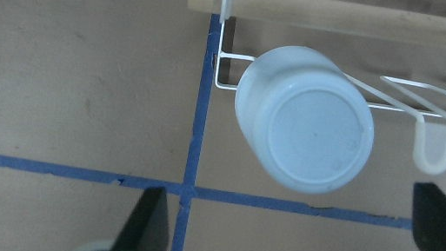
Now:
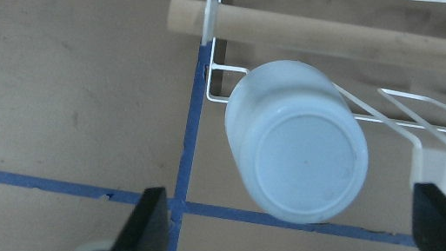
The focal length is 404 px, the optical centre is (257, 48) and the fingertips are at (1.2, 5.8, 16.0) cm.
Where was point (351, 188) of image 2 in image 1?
[358, 159]
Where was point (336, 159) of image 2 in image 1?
[344, 131]
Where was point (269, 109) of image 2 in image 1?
[280, 86]
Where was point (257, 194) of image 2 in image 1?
[270, 165]
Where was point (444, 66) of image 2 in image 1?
out of view
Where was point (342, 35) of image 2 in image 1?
[351, 12]
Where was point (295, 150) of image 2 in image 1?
[305, 123]
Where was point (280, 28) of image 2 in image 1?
[293, 5]
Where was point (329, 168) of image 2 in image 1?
[337, 139]
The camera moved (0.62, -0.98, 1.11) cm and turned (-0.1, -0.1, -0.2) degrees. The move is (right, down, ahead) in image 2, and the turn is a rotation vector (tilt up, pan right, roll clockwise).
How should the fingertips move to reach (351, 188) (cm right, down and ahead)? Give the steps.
Match in image 1: (358, 159)
Lens distortion: small
With the camera's turn undone = (358, 159) rotated by (0.1, 0.1, 0.2) degrees = (358, 159)
Shift in y = 159 - 188 = -29 px
Pixels from centre = 159 - 48 = 111 px
Depth = (focal length · move down - pixels from centre · move ahead) / shift = (404 · (-0.98) - 111 · 1.11) / (-29) = (-395.92 - 123.21) / (-29) = -519.13 / (-29) = 17.9 cm
Right of the camera = (x - centre x) · depth / focal length = (351 - 257) · 17.9 / 404 = 4.2 cm
Down from the camera = (y - centre y) · depth / focal length = (188 - 48) · 17.9 / 404 = 6.2 cm
Offset = (right, down, depth) - fingertips = (4.2, 6.2, 17.9) - (1.2, 5.8, 16.0) = (3.0, 0.4, 1.9) cm
Between the fingers? no
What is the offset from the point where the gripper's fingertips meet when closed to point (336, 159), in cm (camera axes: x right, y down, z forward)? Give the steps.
Match in image 1: (344, 131)
Lens distortion: small
With the camera's turn undone = (344, 131) rotated by (0.1, 0.1, 0.2) degrees = (344, 131)
Shift in y = 131 - 159 = -28 px
Pixels from centre = 131 - 48 = 83 px
Depth = (focal length · move down - pixels from centre · move ahead) / shift = (404 · (-0.98) - 83 · 1.11) / (-28) = (-395.92 - 92.13) / (-28) = -488.05 / (-28) = 17.4 cm
Right of the camera = (x - centre x) · depth / focal length = (336 - 257) · 17.4 / 404 = 3.4 cm
Down from the camera = (y - centre y) · depth / focal length = (159 - 48) · 17.4 / 404 = 4.8 cm
Offset = (right, down, depth) - fingertips = (3.4, 4.8, 17.4) - (1.2, 5.8, 16.0) = (2.2, -1.0, 1.4) cm
Between the fingers? maybe
